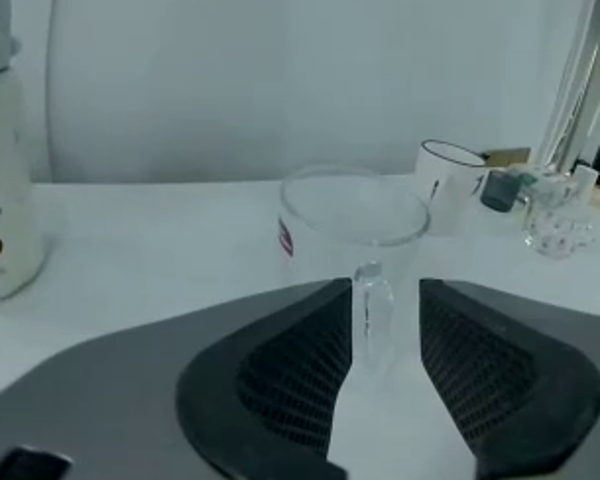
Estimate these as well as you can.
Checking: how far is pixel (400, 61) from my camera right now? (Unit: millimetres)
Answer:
It's 487 millimetres away.
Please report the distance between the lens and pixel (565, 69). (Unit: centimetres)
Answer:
That's 96.9 centimetres.
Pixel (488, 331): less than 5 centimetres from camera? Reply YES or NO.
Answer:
NO
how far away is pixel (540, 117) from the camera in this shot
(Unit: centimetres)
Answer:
Maybe 104.2 centimetres.
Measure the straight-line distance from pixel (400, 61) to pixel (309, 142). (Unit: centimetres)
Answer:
Around 25.1 centimetres.
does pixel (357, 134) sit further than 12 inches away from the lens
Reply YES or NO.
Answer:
YES
